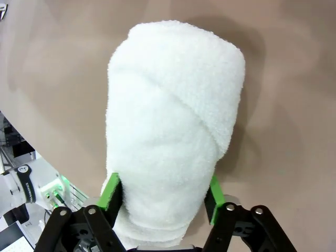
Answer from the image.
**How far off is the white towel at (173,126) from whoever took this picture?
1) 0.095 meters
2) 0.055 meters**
1) 0.095 meters

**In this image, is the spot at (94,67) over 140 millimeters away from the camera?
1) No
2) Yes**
2) Yes

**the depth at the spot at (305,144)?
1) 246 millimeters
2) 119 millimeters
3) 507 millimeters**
2) 119 millimeters

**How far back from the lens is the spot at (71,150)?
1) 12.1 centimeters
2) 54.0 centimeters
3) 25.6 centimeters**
3) 25.6 centimeters

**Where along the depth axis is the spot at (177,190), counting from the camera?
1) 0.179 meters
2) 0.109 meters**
2) 0.109 meters

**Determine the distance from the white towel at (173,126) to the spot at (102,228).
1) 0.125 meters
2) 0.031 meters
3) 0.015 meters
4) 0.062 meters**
4) 0.062 meters

